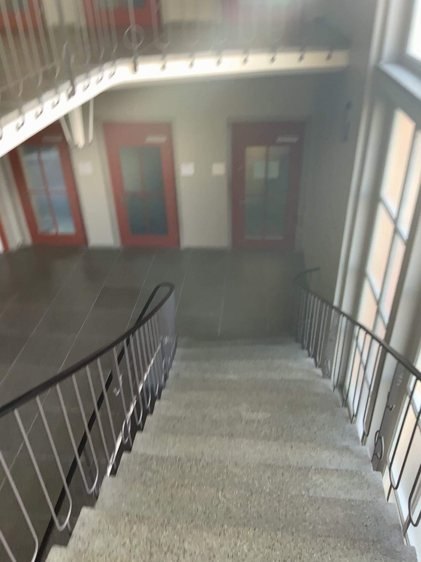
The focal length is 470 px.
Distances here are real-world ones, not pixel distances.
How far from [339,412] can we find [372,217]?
1894 millimetres

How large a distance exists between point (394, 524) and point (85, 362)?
1798mm

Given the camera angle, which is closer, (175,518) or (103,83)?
(175,518)

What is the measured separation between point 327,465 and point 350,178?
9.22ft

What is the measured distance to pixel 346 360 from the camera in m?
3.99

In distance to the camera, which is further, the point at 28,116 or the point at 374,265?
the point at 374,265

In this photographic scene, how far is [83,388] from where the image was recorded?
238cm

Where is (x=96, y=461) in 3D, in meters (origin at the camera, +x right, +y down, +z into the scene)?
(-0.63, 0.99, 2.56)

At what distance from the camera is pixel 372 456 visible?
2.97 metres

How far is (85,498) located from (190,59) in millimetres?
4035

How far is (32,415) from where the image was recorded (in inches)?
75.1

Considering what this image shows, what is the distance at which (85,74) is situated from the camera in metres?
3.98

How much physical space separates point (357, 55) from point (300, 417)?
336 centimetres

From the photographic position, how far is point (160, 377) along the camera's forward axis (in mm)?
4402

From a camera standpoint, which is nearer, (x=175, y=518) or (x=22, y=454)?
(x=22, y=454)

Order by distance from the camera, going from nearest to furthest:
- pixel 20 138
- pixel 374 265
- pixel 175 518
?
pixel 175 518, pixel 20 138, pixel 374 265

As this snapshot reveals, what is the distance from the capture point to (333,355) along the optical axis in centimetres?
450

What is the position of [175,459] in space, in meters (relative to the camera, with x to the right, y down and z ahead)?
(-0.23, 1.17, 3.04)

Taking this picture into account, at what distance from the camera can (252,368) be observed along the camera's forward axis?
4.85 m

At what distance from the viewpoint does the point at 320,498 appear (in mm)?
2600

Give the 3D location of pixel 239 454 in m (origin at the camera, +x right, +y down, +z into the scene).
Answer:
(0.19, 1.17, 3.13)

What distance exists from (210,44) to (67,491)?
4183 mm

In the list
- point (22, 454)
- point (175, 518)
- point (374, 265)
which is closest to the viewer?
point (22, 454)
